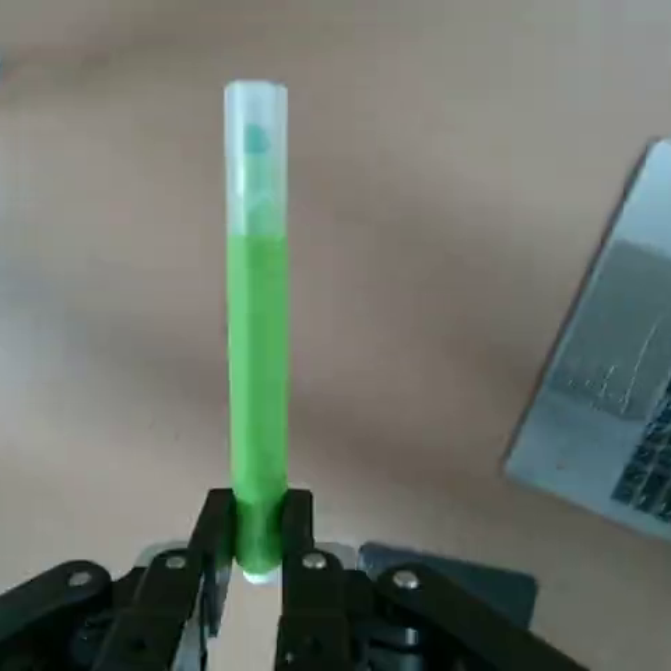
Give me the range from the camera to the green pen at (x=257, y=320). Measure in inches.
5.2
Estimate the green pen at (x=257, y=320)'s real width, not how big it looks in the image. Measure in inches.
0.6
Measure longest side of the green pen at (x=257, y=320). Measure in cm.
12.3
